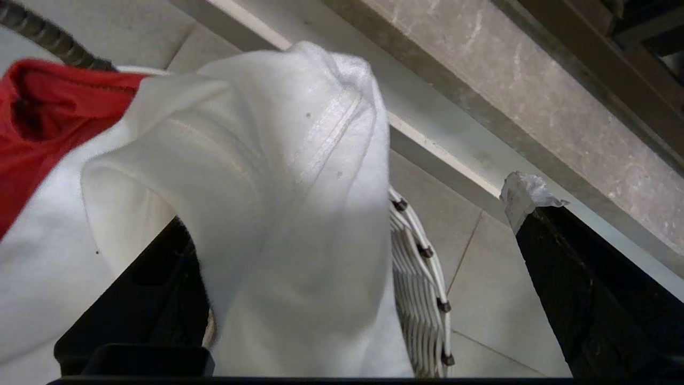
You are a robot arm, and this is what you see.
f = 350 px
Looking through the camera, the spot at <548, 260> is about 9.3cm away.
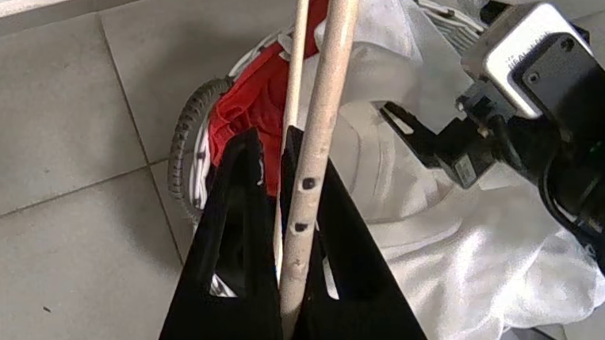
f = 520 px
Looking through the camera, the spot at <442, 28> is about 54.9cm away.
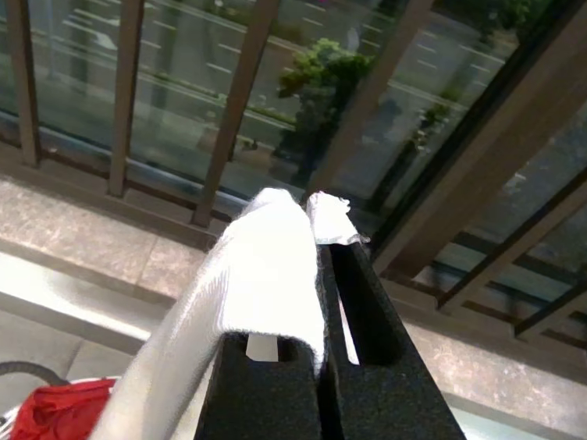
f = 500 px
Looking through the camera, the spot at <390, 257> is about 70.9cm away.
